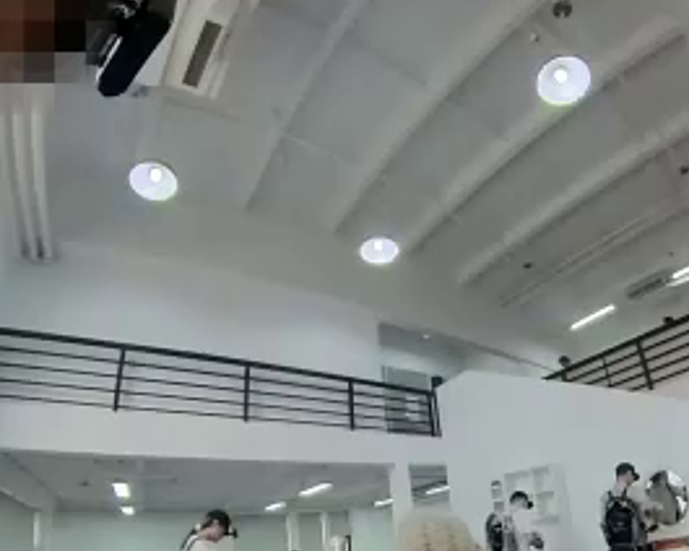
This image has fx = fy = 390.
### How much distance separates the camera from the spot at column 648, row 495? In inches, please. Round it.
About 104 inches.

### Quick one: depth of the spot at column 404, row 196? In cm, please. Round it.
Depth: 644 centimeters.

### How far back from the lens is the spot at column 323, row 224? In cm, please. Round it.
It's 683 centimeters away.

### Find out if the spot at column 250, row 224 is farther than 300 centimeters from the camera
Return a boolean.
True

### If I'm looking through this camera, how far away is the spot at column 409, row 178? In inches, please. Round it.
About 244 inches from the camera.

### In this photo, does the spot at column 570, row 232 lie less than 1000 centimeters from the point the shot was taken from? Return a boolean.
True

